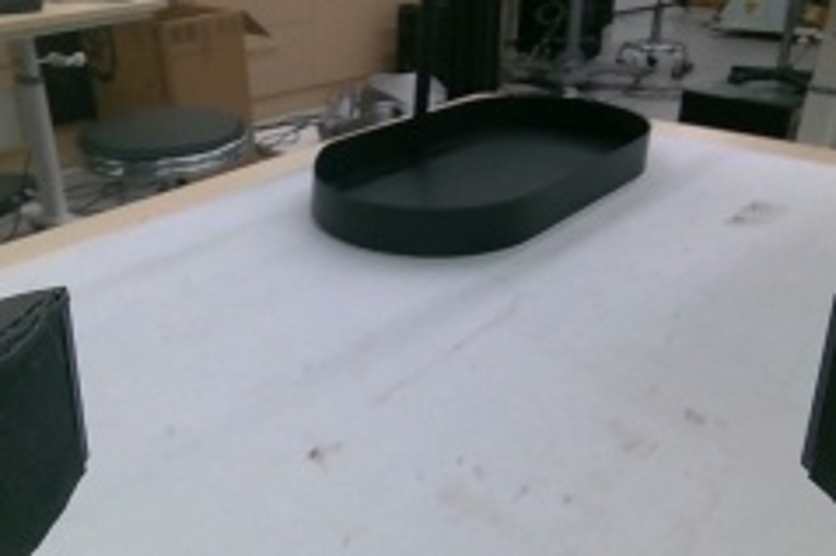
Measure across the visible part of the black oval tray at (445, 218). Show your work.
Actual span ≈ 23.1 cm
Opposite edges: (313, 174), (638, 174)
Span in the image = 638 − 313 = 325 px
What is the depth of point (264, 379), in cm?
32.3
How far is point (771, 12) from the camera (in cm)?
414.6
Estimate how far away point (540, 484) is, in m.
0.263
